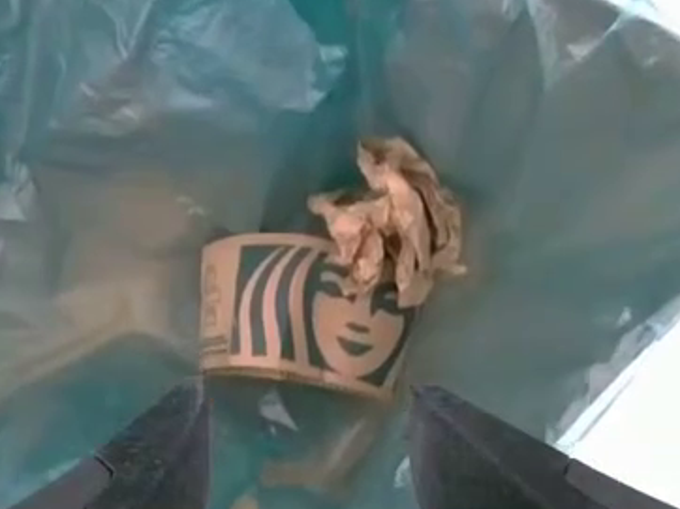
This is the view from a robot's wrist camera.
Query: Left/right offset of the brown wad at 389,216 with respect to the end effector, in inches?
Result: Right 1.5 in
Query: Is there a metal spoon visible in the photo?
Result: No, there is no metal spoon visible in the photo.
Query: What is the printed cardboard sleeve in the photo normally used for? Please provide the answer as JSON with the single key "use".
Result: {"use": "wrapping around a hot drink cup to protect the hand from heat"}
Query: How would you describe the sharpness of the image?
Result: Soft and slightly blurry.
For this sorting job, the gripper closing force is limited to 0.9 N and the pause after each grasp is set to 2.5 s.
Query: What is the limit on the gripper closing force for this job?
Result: The gripper closing force is limited to 0.9 N.
